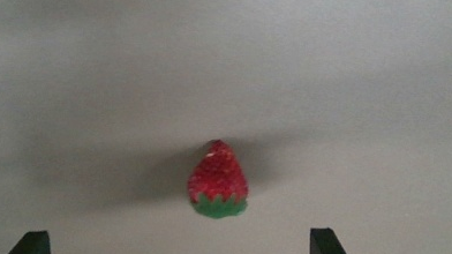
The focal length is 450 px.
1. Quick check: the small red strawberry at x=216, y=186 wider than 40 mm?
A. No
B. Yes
A.
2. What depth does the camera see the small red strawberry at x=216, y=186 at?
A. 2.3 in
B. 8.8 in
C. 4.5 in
B.
